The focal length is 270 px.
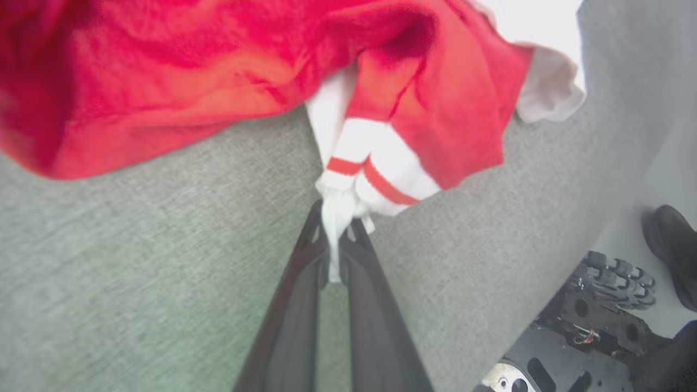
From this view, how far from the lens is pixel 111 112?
9.5 cm

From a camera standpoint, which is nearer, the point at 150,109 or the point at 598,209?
the point at 150,109

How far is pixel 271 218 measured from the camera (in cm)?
10.9

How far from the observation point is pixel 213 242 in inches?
4.06

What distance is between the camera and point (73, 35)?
0.284ft

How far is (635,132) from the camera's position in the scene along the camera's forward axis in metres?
0.174

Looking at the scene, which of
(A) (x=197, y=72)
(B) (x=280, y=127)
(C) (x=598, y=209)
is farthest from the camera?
(C) (x=598, y=209)

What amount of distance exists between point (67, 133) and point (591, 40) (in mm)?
296

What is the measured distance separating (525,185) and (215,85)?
158 mm

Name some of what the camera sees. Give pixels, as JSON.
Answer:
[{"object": "dark shoe", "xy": [673, 245]}]

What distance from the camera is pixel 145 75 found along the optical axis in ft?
0.314

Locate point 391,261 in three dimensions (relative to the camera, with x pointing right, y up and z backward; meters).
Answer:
(0.021, -0.033, -0.119)

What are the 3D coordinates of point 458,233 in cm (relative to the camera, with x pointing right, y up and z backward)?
(5.6, -2.3, -13.0)

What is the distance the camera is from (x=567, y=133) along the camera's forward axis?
157 mm

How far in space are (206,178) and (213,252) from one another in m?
0.029

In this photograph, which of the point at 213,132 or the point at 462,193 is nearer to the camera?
the point at 213,132

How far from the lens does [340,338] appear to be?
0.363 ft

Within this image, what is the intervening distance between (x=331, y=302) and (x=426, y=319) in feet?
0.153
